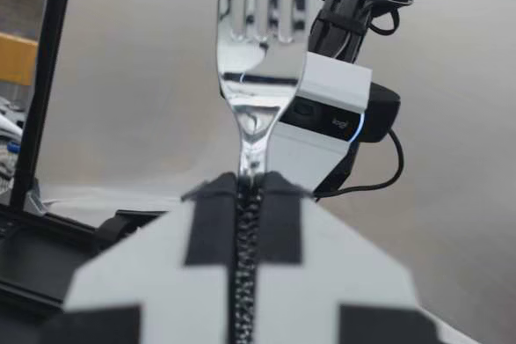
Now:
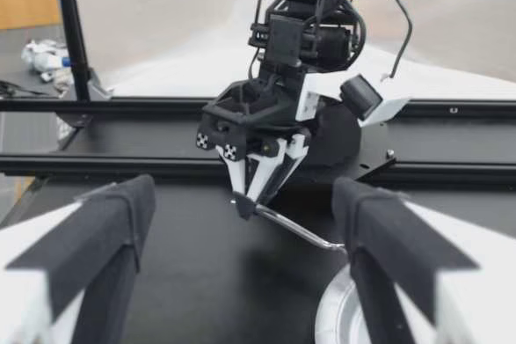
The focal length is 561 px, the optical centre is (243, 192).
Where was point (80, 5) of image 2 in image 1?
[48, 117]
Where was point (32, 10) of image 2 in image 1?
out of view
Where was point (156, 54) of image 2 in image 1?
[107, 183]
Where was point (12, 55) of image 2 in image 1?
out of view
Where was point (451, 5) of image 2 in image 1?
[397, 228]
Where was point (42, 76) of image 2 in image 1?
out of view
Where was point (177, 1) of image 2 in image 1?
[145, 141]
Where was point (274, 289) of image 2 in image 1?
out of view
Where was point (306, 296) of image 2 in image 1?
out of view
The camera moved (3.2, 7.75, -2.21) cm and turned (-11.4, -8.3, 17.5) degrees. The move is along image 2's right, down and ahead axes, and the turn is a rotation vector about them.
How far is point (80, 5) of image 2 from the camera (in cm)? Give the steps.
In image 1: (48, 117)
Lens distortion: small
With the camera's turn undone = (48, 117) rotated by (11.4, 8.3, -17.5) degrees = (99, 57)
Disparity in y = 57 - 5 = 52 px
Pixels from centre = 57 - 192 = -135 px
Depth = (focal length · move down - pixels from centre · move ahead) / disparity = (561 · 7.75 - (-135) · (-2.21)) / 52 = (4347.75 - 298.35) / 52 = 4049.4 / 52 = 77.9 cm
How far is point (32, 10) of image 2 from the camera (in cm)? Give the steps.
In image 1: out of view, so can't triangulate
Depth by eye ≈ 342.4 cm
